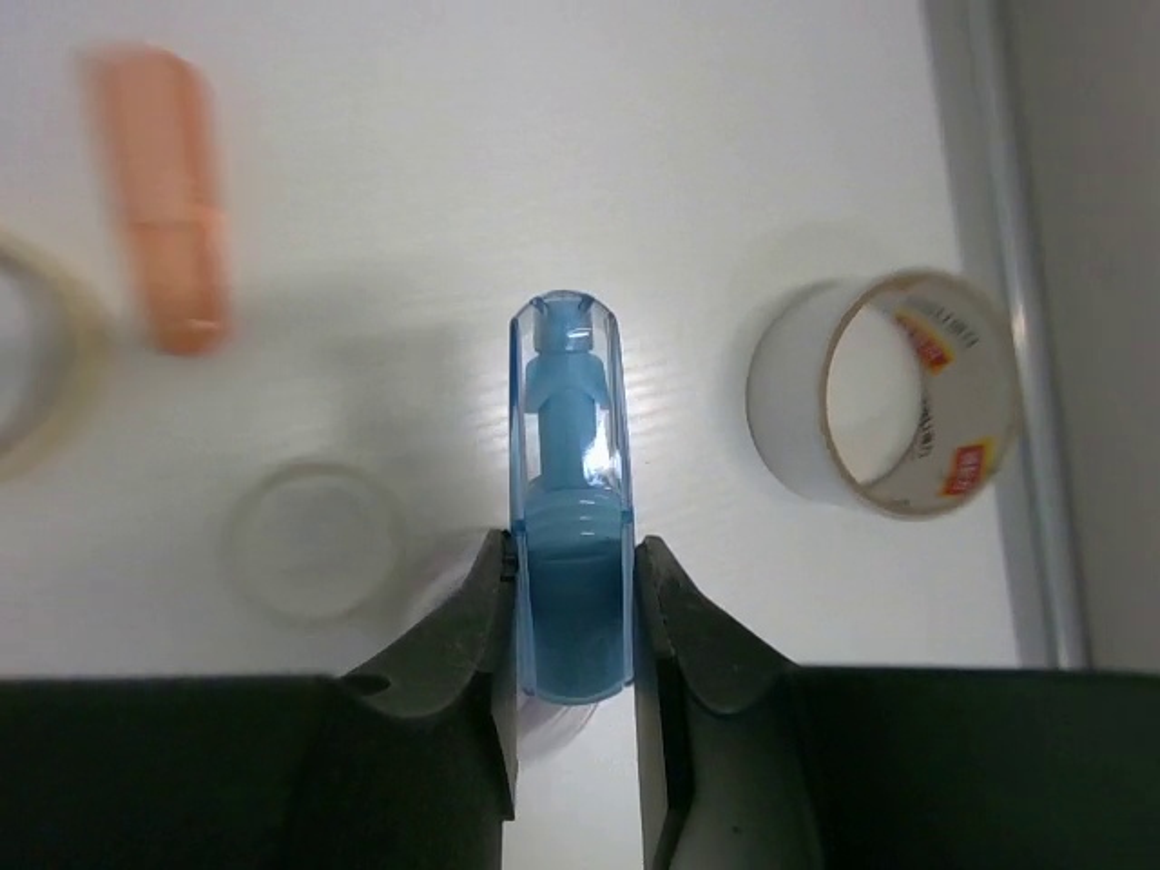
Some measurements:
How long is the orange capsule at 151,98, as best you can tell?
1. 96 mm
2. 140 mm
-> 1. 96 mm
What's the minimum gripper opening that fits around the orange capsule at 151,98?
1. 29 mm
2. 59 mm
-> 1. 29 mm
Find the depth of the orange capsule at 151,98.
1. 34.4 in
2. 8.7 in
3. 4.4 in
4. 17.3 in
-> 2. 8.7 in
